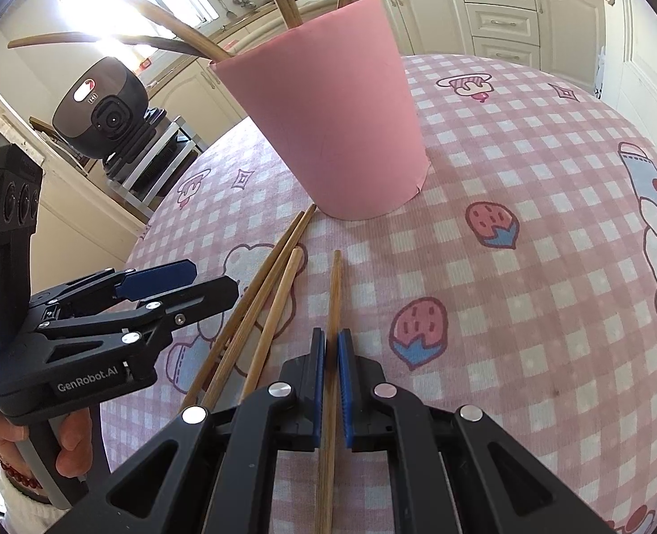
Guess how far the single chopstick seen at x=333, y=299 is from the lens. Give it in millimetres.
135 millimetres
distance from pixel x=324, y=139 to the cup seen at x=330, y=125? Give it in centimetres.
0.8 centimetres
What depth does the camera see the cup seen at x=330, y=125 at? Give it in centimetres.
10.1 centimetres
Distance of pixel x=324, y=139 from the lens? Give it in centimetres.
10.8 centimetres
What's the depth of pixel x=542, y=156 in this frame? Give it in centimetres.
12.4 centimetres
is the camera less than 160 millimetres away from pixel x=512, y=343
Yes
